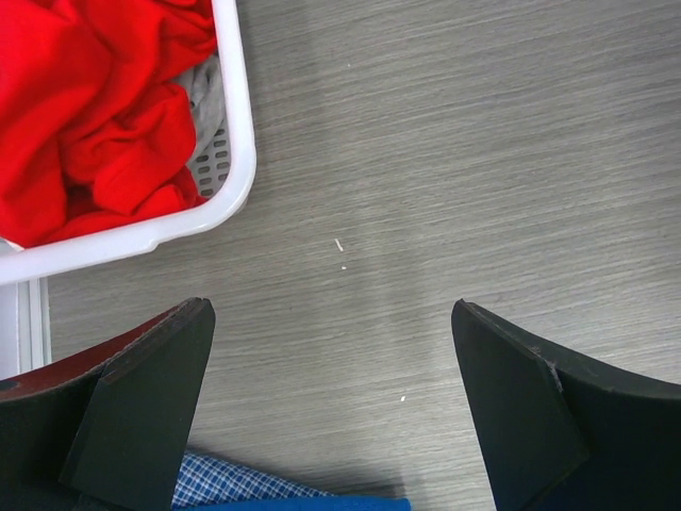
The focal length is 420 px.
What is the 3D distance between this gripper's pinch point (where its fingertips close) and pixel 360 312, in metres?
0.157

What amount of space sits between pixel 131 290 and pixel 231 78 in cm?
19.3

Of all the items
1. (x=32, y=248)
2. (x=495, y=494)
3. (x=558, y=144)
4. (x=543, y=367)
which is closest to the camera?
(x=543, y=367)

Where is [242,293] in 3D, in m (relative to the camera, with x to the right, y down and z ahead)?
(-0.076, 0.027, 0.317)

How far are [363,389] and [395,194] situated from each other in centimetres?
14.4

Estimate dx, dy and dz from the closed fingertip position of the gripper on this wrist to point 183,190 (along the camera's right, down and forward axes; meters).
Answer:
(-0.098, -0.062, 0.118)

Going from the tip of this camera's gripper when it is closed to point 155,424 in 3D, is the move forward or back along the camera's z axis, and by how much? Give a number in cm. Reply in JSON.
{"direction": "back", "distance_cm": 4.6}

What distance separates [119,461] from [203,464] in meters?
0.226

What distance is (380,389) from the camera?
29.4 cm

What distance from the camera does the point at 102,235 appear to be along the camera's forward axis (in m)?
0.222

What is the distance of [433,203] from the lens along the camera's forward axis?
1.012 feet

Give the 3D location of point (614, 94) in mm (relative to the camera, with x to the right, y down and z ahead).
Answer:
(200, -120, 303)

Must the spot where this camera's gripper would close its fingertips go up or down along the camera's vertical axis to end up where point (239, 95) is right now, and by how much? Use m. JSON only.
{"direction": "up", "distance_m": 0.106}

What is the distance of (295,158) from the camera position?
328 mm

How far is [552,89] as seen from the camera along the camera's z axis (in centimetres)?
30.9

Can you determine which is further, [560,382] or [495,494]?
[495,494]

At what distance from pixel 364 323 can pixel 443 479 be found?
0.117 meters

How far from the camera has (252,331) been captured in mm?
312

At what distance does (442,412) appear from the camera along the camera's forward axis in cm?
28.7

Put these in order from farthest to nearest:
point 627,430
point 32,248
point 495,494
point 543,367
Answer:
1. point 32,248
2. point 495,494
3. point 543,367
4. point 627,430

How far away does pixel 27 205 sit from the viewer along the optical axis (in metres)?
0.232

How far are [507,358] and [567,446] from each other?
2.9cm

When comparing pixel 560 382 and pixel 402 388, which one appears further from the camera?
pixel 402 388

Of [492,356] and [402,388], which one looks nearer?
[492,356]

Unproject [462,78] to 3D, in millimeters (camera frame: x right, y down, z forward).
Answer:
(93, -138, 319)

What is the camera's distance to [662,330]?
0.905ft

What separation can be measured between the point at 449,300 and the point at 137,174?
218 mm
